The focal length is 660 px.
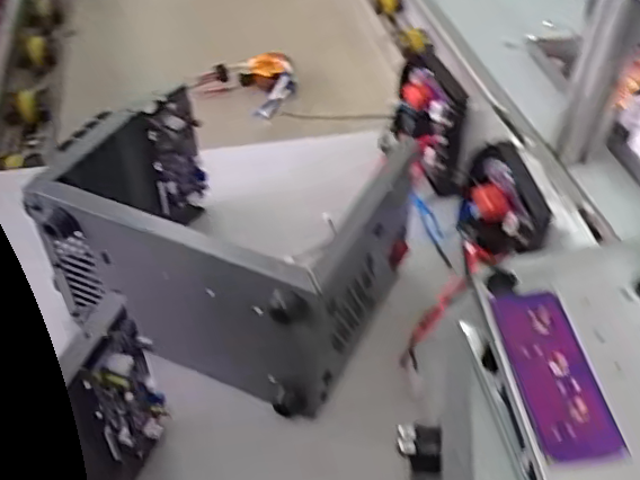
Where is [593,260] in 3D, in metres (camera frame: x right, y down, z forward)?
(0.222, 0.017, 0.534)

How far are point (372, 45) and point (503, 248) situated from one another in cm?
63.7

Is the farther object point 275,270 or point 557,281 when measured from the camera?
point 557,281

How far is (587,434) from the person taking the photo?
1.456 ft

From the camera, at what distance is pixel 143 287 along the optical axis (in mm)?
490

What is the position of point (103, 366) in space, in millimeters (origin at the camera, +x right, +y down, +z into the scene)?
(-128, 75, 388)

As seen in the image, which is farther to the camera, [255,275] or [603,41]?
[603,41]

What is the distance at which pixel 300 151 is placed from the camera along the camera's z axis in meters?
0.77

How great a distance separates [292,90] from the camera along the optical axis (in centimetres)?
95.2

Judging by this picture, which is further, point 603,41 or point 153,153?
point 603,41

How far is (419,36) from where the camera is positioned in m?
0.97

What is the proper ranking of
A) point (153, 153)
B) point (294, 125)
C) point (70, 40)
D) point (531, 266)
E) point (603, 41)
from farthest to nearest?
point (70, 40), point (294, 125), point (603, 41), point (153, 153), point (531, 266)

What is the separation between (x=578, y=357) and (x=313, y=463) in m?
0.21

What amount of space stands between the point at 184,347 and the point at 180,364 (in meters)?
0.02

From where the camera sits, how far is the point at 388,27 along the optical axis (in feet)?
3.59

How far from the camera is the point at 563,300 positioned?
1.711 ft

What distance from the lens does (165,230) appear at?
17.14 inches

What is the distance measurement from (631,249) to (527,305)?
105 mm

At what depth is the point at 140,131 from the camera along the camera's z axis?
56.7 cm

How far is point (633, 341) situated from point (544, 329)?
6.5 centimetres

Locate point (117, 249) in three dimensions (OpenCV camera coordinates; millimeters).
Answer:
(-143, 7, 466)

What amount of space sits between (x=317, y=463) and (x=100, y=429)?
6.06 inches

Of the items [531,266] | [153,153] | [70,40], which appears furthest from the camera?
[70,40]
